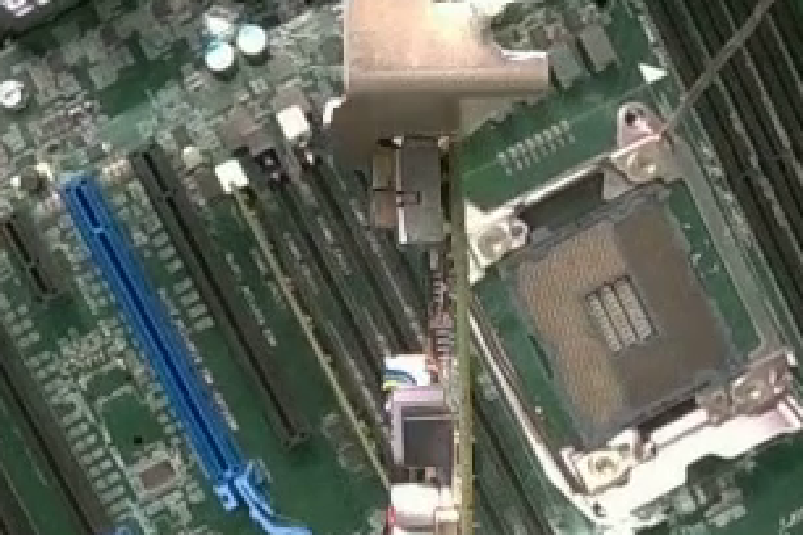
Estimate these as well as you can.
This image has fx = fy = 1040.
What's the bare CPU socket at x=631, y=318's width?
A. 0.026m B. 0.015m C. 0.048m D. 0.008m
C
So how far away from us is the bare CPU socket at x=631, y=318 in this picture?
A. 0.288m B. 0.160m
A
